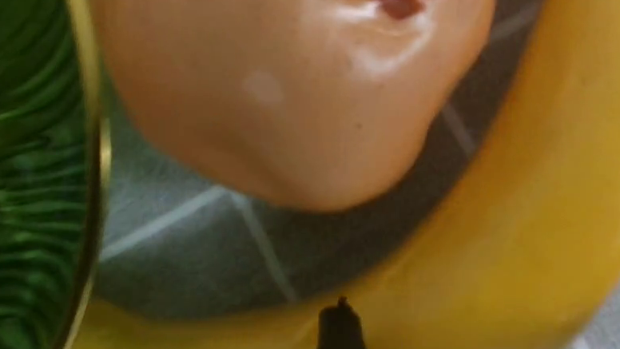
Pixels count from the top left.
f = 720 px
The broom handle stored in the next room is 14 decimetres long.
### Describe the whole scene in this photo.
A smooth, rounded tan object sits at the top, with a thick curved yellow object sweeping below it and up the right side. At the left edge is a ridged green item with a shiny gold-coloured rim. They are on a grey surface crossed by pale lines, and a dark pointed tip pokes in from the bottom.

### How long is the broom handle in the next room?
14 decimetres

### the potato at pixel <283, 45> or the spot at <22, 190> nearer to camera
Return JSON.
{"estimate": "potato at pixel <283, 45>"}

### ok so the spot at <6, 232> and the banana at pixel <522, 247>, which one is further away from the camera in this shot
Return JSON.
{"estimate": "spot at <6, 232>"}

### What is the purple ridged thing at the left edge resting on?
It's green, not purple; the surface is grey.

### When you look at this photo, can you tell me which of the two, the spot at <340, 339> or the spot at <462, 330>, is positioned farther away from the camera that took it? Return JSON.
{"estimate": "spot at <462, 330>"}

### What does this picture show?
It is a close-up of a tan rounded object, a curved yellow object and a green ridged item on a grey surface with pale lines.

